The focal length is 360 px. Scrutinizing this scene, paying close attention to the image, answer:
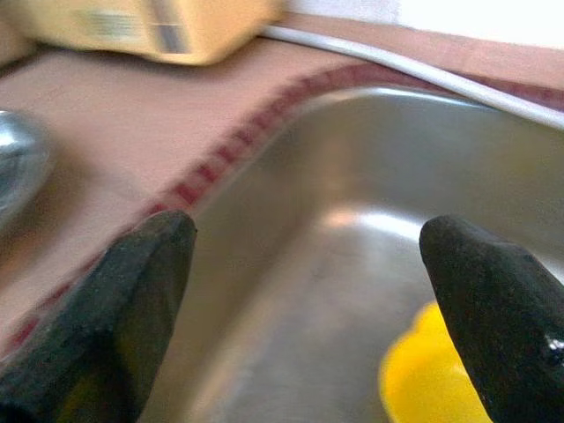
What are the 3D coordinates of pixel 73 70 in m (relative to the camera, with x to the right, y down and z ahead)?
(-0.188, -0.124, 0.319)

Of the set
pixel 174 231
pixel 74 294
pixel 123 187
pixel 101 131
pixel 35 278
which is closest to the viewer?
pixel 74 294

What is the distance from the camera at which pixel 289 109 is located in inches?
10.30

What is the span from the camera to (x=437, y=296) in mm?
90

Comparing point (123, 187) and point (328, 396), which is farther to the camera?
point (328, 396)

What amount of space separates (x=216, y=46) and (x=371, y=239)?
0.718 feet

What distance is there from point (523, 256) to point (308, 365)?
9.74 inches

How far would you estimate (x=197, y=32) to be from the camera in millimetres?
246

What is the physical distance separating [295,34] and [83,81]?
18.8 centimetres

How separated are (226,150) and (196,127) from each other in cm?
3.3

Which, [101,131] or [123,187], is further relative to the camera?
[101,131]

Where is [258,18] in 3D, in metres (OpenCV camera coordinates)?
(-0.018, -0.164, 0.305)

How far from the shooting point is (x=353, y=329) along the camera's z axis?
0.297 m

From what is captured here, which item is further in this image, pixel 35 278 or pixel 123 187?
pixel 123 187

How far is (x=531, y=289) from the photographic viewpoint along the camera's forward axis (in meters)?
0.062

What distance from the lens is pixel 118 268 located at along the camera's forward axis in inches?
2.56

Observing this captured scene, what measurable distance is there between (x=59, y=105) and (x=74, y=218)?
13.5 centimetres

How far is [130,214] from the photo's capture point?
197 mm

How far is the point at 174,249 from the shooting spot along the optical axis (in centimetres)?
8.2

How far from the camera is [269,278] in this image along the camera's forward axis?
319 millimetres

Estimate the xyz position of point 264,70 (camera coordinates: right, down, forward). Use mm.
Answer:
(-12, -110, 285)

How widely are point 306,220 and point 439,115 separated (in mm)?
147

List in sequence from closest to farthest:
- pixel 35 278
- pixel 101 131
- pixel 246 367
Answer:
1. pixel 35 278
2. pixel 101 131
3. pixel 246 367
